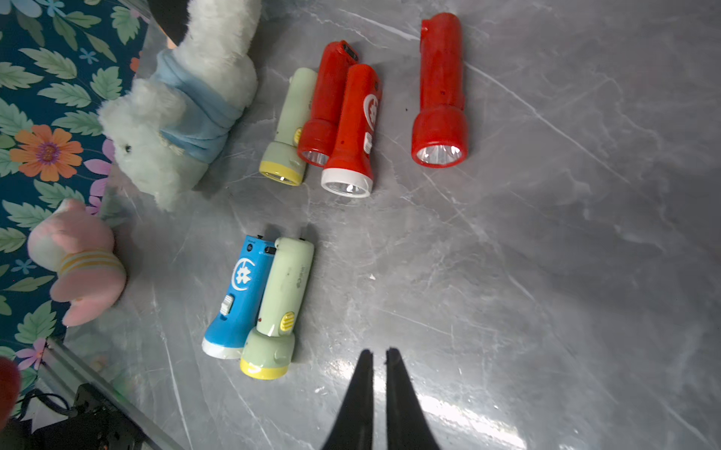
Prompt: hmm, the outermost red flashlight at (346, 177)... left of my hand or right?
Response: Left

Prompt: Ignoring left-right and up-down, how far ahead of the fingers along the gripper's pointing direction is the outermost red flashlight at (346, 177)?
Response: Around 14.7 cm

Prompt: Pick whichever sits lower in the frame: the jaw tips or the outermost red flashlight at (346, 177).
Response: The jaw tips

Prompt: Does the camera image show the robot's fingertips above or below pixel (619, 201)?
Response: Below

